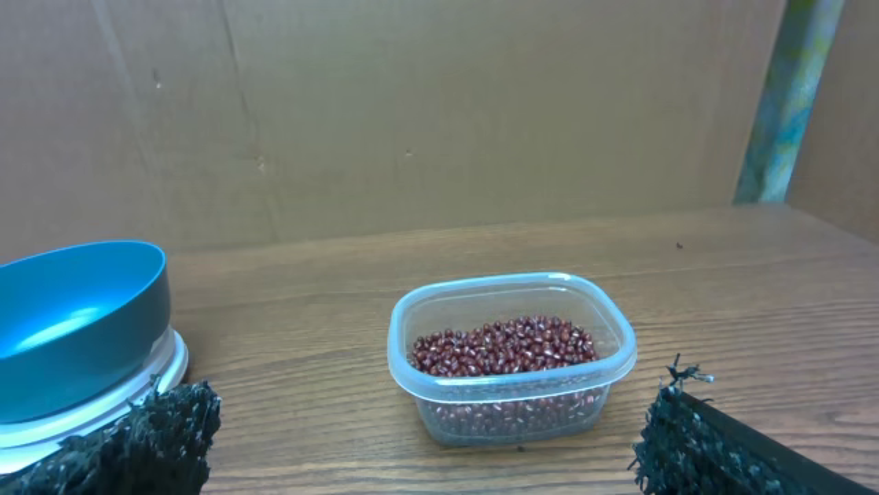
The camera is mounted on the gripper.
Along the tool axis, the white scale near (32,437) sits beyond the tool tip by 137 millimetres.
The straight-line distance between the gripper tips and the blue bowl near (84,293) is 429 millimetres.
For the TCP to aim directly at the white scale near (32,437), the required in-plane correction is 263 millimetres left and 163 millimetres down.
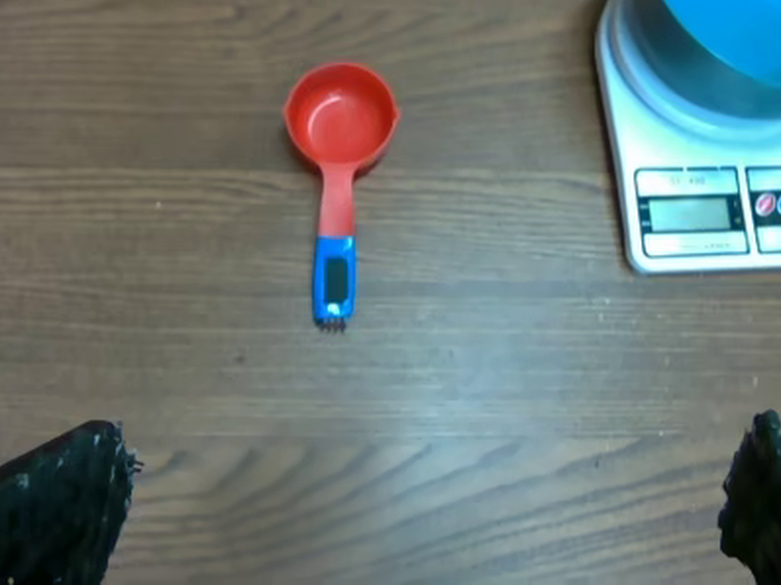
Along the tool axis, the white scale near (736,185) sits beyond the tool tip by 296 millimetres.
